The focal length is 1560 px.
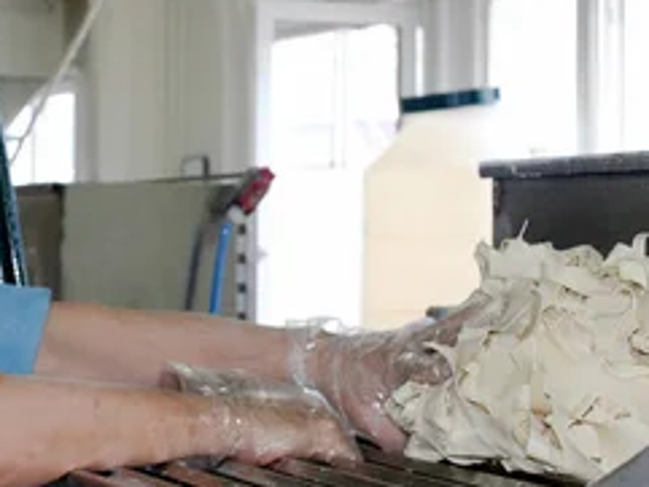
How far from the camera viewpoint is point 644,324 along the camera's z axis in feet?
4.04

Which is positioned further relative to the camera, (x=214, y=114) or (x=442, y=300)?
(x=214, y=114)

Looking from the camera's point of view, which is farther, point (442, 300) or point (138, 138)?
point (138, 138)

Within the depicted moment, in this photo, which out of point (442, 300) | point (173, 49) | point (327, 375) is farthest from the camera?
point (173, 49)

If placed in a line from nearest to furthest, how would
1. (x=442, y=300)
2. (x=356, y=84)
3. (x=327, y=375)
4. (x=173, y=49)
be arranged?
1. (x=327, y=375)
2. (x=442, y=300)
3. (x=356, y=84)
4. (x=173, y=49)

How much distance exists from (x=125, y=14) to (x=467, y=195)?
350cm

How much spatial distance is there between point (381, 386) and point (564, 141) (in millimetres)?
3361

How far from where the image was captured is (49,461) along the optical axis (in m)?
1.23

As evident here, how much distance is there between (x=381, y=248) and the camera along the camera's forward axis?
4241 mm

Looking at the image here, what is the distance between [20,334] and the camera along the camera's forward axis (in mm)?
1655

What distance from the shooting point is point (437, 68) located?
5287mm

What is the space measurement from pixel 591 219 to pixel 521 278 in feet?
0.62

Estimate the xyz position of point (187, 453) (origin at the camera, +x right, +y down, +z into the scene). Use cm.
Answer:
(-11, 17, 129)

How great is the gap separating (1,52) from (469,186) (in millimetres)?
3661

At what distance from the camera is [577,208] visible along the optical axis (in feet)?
4.97

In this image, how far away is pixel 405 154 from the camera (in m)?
4.30

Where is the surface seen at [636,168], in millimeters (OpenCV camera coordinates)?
(278, -68, 1438)

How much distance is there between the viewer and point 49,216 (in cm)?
280

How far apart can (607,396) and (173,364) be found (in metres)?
0.59

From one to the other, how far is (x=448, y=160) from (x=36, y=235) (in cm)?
164

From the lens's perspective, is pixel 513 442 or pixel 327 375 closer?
pixel 513 442

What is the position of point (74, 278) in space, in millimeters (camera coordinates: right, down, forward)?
(-435, 61, 2691)

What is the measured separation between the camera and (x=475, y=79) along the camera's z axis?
517 cm
